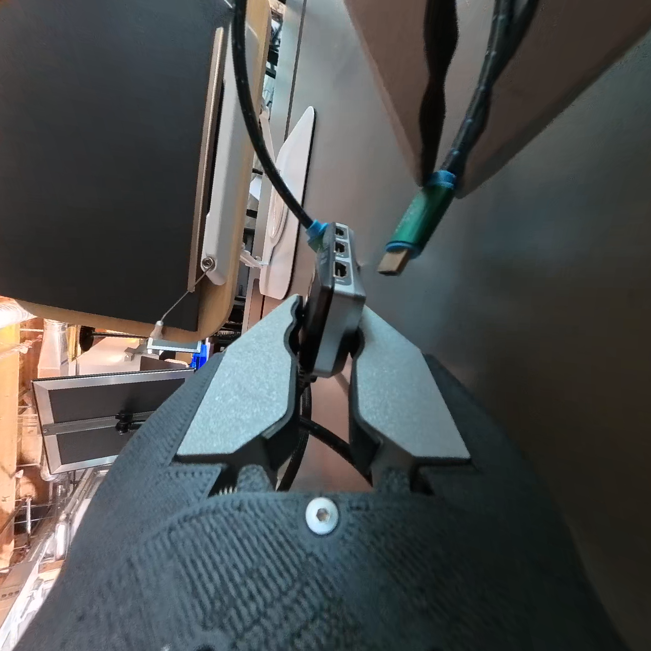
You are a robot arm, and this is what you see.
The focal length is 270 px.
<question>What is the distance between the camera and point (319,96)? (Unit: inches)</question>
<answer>That's 11.9 in.</answer>
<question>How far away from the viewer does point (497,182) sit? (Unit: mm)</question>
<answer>About 106 mm.</answer>
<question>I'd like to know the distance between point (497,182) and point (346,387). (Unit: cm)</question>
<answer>14.0 cm</answer>
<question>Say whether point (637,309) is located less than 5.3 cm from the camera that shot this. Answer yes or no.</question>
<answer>no</answer>
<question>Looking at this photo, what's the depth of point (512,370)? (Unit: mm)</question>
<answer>Point (512,370) sits about 94 mm away.</answer>
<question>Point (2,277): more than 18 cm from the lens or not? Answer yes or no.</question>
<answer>yes</answer>
